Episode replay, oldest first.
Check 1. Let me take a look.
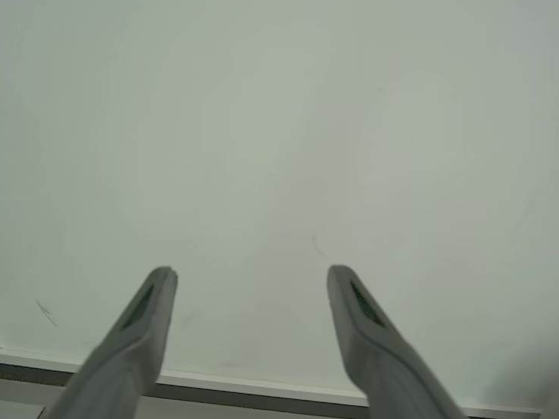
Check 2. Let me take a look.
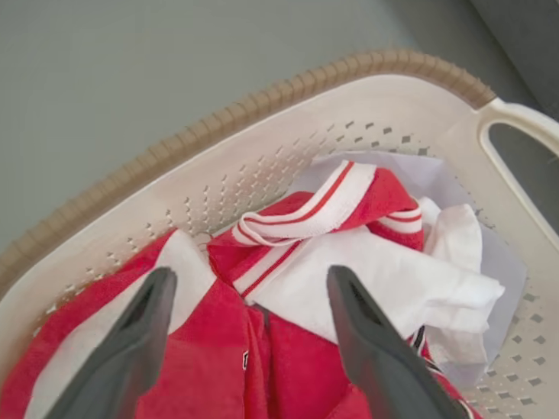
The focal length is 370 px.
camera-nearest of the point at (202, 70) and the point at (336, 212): The point at (336, 212)
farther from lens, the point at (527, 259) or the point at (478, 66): The point at (478, 66)
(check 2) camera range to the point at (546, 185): 40 centimeters
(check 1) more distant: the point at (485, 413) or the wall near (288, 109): The point at (485, 413)
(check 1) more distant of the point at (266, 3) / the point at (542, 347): The point at (542, 347)
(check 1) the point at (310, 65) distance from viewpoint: 53 centimeters
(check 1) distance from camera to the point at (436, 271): 64 centimeters
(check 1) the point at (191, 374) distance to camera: 69 centimeters
